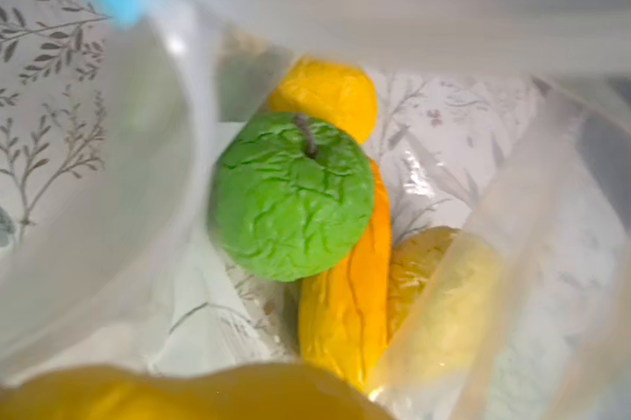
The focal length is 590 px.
How much jaw opening does the green ball at 291,199 require?

roughly 66 millimeters

What is the distance between the camera and the yellow fruit at 326,90?

About 280 millimeters.

I want to know how far the green ball at 291,199 is from the camera.

About 230 millimeters from the camera.

